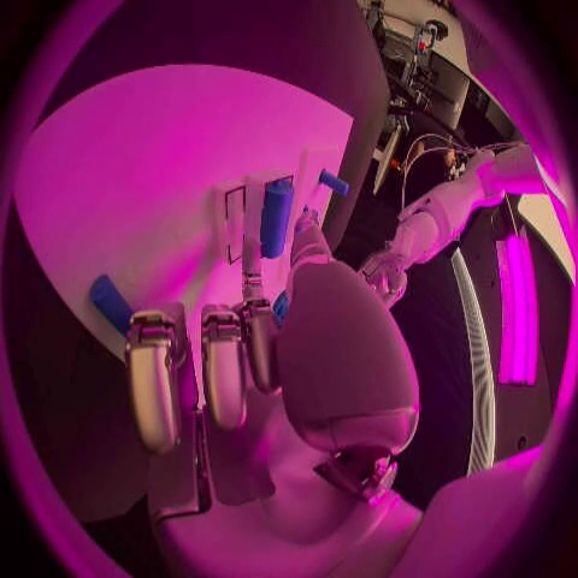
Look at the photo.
Input: The surface at (279, 300) to the surface at (182, 175), how far (centimeters)? Digits only.
Output: 28.1
Input: Find out if the surface at (281, 228) is farther than 40 centimeters from the camera
Write 1 for yes and 0 for no.
Output: 0
Input: Which is the more distant of the surface at (182, 175) and the surface at (207, 253)?
Output: surface at (207, 253)
Input: The surface at (372, 245) vs the surface at (347, 174), which is nearer the lens?
Output: surface at (347, 174)
Input: What's the depth of the surface at (161, 142) in this frame (centimeters)? Digits only.
Output: 5.8
Input: Tell me the distance from the viewpoint to the surface at (279, 300). Give it in centimeters. Digits only.
Output: 34.4
Input: Using depth, how far is the surface at (281, 228) from the surface at (347, 174) (centimeters)? Digits only.
Output: 32.1
Input: what is distance between the surface at (161, 142) and the surface at (372, 245)
Give it in centimeters. Digits only.
Output: 166.3
